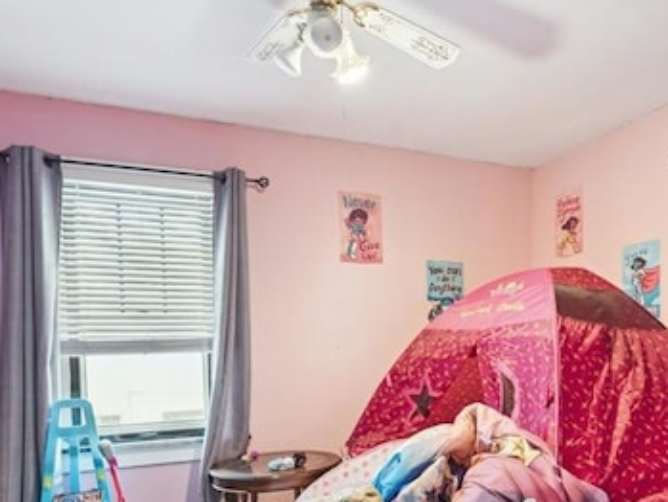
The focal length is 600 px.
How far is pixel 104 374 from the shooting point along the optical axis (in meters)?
3.17

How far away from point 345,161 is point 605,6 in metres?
1.78

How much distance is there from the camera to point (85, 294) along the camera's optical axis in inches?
124

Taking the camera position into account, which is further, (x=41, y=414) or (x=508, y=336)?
(x=41, y=414)

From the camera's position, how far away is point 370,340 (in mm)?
3517

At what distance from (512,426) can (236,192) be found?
6.39ft

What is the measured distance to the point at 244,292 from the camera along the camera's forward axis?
321cm

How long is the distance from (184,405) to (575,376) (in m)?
2.09

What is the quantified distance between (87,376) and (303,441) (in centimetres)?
113

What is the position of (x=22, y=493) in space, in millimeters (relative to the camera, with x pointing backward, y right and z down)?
(-2773, -1330, 1062)

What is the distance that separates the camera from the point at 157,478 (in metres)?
3.10

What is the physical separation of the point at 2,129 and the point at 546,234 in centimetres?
296

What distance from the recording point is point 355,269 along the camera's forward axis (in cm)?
352

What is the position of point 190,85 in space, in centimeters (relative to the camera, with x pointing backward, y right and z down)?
(-293, -62, -73)

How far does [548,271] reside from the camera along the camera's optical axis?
243 centimetres

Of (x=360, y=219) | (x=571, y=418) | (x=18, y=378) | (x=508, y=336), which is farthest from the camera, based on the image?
(x=360, y=219)

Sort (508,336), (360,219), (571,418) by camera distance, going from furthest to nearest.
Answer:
(360,219) > (508,336) > (571,418)

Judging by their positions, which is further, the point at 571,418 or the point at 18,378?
the point at 18,378

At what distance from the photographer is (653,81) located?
261cm

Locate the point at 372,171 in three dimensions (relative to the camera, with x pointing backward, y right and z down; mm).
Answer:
(-3617, 243, -460)

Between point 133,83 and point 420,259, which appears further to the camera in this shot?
point 420,259

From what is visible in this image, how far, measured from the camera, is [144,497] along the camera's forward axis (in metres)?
3.07

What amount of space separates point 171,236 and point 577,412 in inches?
87.1
